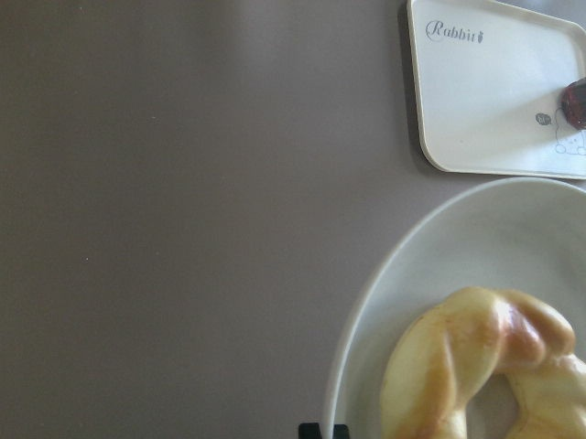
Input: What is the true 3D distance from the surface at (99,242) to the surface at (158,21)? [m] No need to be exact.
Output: 0.20
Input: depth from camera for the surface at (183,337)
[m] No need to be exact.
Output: 0.34
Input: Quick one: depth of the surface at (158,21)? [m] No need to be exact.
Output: 0.37
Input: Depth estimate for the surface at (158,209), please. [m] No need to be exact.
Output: 0.35
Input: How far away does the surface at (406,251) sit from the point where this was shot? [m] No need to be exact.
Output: 0.19
